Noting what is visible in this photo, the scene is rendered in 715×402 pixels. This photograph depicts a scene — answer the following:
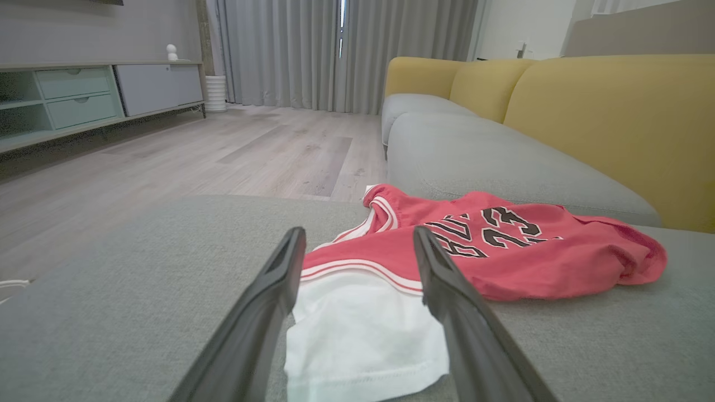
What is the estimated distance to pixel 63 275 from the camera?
0.786 ft

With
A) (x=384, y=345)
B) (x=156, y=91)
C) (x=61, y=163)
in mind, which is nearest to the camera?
(x=384, y=345)

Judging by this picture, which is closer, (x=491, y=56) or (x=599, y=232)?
(x=599, y=232)

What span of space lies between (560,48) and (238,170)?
191.4 cm

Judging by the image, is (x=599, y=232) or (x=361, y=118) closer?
(x=599, y=232)

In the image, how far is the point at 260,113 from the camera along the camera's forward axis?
9.699 ft

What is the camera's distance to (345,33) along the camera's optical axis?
120.84 inches

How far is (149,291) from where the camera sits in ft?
0.750

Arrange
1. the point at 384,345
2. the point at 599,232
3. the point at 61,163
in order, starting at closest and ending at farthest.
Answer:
the point at 384,345, the point at 599,232, the point at 61,163

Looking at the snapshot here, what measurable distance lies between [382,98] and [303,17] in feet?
4.117

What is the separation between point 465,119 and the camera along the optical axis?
126.5 cm

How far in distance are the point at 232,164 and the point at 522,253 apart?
5.172 feet

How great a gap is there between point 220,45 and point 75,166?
2.499m

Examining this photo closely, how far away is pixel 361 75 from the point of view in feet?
10.686

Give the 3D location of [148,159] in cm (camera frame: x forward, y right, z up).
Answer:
(152.1, -118.6, 30.8)

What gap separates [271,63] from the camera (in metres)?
3.248

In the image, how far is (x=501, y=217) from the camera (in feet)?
1.168

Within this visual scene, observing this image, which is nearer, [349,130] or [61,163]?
[61,163]

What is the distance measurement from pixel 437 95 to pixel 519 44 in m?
0.729

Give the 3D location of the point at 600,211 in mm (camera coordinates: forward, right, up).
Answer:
(556, 510, 3)

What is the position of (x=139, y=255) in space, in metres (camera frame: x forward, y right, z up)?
(0.270, -0.220, -0.043)

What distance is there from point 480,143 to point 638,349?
70.7 cm

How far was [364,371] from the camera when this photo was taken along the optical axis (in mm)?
163
